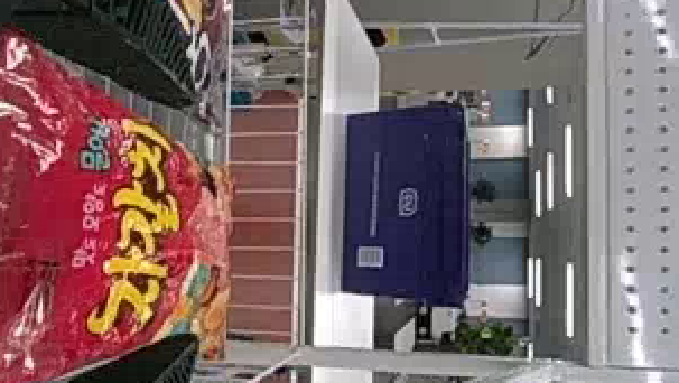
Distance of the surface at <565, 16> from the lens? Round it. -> 79 inches
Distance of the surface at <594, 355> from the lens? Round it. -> 14 inches
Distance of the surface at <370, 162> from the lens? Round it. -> 53 inches
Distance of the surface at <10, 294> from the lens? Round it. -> 9 inches
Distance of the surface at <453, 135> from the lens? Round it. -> 50 inches
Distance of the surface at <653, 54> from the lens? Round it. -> 15 inches
